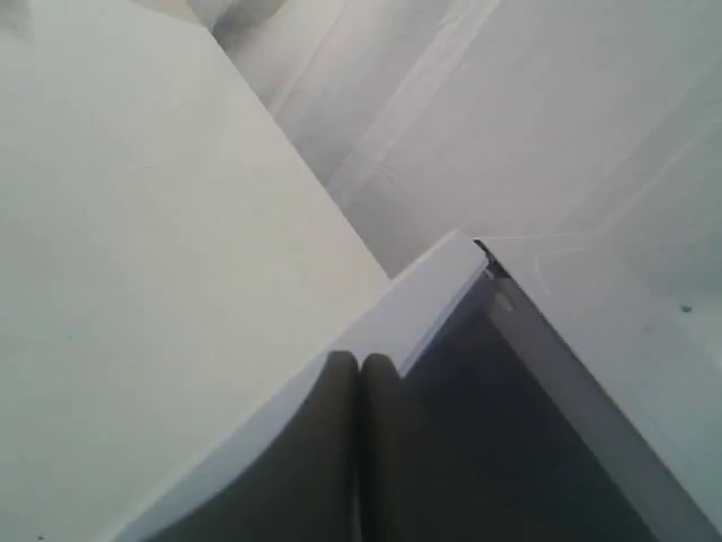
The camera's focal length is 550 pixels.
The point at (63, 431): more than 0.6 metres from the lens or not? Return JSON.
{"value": false}
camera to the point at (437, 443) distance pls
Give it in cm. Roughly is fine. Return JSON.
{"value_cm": 8}
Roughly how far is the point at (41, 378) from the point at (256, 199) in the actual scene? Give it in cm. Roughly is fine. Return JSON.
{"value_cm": 35}
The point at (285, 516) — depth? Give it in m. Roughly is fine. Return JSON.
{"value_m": 0.06}
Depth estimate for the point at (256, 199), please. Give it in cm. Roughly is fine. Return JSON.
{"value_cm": 68}
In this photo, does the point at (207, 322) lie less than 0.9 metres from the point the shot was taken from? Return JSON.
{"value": true}
